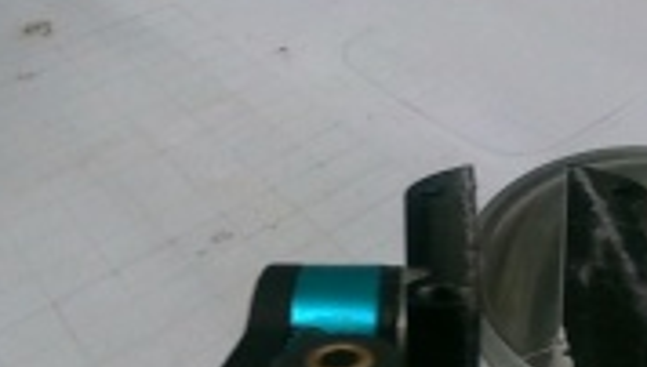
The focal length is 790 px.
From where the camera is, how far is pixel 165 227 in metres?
0.329

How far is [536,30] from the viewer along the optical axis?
16.15 inches

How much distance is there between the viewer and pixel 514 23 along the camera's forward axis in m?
0.418

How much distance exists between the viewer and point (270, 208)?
32.7 cm

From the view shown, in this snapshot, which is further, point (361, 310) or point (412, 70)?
point (412, 70)

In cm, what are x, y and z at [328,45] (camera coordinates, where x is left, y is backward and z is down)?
(-0.4, -42.8, -7.3)

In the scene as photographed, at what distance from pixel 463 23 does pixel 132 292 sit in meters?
0.229

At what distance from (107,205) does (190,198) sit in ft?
0.116

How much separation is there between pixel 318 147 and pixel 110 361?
0.426 feet

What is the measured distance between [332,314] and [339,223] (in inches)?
9.32

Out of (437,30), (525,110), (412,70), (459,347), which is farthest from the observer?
(437,30)

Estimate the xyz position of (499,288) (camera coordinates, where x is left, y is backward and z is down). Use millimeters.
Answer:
(-62, -272, 37)

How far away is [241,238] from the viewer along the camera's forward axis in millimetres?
317

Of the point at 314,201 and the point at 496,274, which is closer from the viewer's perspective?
the point at 496,274

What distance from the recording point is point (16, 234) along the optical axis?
34.0cm

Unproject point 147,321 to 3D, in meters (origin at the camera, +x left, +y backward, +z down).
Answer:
(0.061, -0.290, 0.049)

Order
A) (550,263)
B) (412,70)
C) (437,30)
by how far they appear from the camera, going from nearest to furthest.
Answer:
(550,263), (412,70), (437,30)

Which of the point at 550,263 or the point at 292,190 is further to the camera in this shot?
the point at 292,190

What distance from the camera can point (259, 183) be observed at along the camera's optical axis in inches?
13.48

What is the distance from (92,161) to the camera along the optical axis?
374 mm

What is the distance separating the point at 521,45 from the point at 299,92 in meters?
0.116

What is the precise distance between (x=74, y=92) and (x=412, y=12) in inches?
7.19

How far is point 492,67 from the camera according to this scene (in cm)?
38.8
